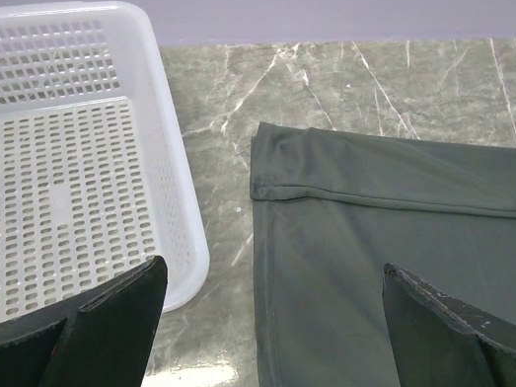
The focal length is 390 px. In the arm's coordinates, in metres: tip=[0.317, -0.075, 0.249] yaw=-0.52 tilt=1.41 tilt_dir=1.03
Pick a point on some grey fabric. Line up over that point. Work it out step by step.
Grey fabric: at (499, 226)
Spot straight below the gripper: (251, 372)
Error right in the picture ≈ 0.282 m
Error up in the picture ≈ 0.171 m
Picture right, in the arm's axes = (cos(yaw), sin(yaw)) = (cos(-0.52), sin(-0.52)) = (0.868, -0.497)
Picture up, in the arm's axes = (-sin(yaw), cos(yaw)) = (0.497, 0.868)
Move = error right × picture right + error up × picture up = 0.282 × (0.868, -0.497) + 0.171 × (0.497, 0.868) = (0.330, 0.008) m
Goal = tip + move = (0.317, -0.075) + (0.330, 0.008) = (0.647, -0.067) m
Distance to move = √(0.330² + 0.008²) = 0.330 m
Lined up already (within 0.02 m)? 0.330 ≥ 0.02, so no
